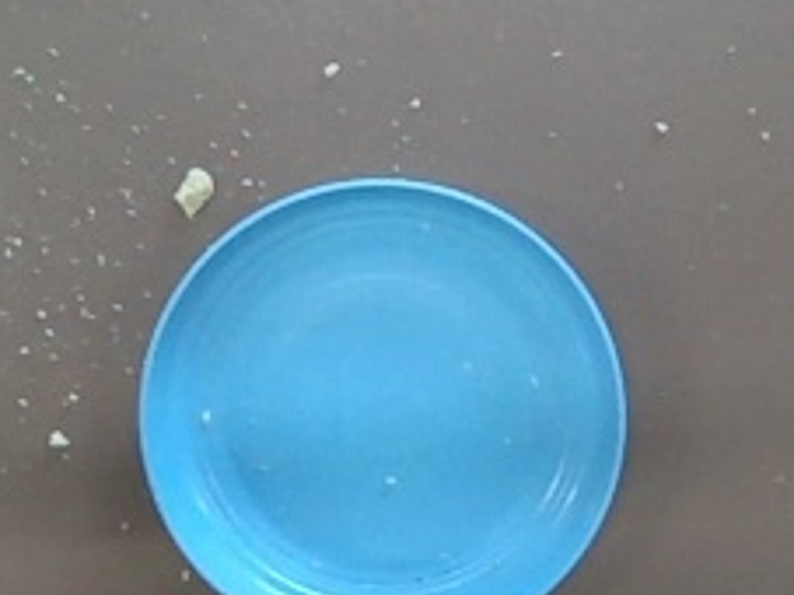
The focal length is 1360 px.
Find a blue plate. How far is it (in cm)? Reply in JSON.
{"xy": [383, 428], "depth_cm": 57.0}
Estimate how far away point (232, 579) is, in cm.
56.7
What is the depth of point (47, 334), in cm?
57.3
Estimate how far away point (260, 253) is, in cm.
55.0
